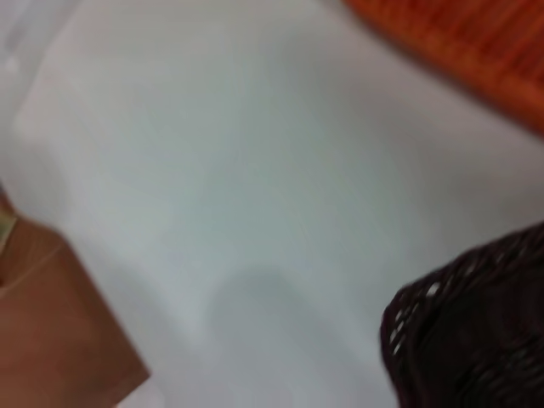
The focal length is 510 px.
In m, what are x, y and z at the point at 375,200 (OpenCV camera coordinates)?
(0.072, -0.004, 0.381)

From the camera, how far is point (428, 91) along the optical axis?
0.405 metres

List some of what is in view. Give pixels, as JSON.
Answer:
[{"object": "brown basket", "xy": [476, 331]}, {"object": "orange basket", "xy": [459, 43]}]

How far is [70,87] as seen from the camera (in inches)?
18.95

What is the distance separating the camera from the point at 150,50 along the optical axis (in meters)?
0.481

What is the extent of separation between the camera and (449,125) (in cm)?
38.9

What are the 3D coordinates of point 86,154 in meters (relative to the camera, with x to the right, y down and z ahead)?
(-0.167, -0.044, 0.451)

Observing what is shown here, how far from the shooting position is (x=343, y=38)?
44.2cm

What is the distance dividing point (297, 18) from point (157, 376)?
12.74 inches

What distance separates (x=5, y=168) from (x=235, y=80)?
0.738 ft

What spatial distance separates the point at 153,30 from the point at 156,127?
0.356ft

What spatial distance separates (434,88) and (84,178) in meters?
0.298

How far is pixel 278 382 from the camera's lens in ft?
1.156

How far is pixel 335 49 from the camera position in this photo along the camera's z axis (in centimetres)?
44.2

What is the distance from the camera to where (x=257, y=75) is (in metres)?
0.448
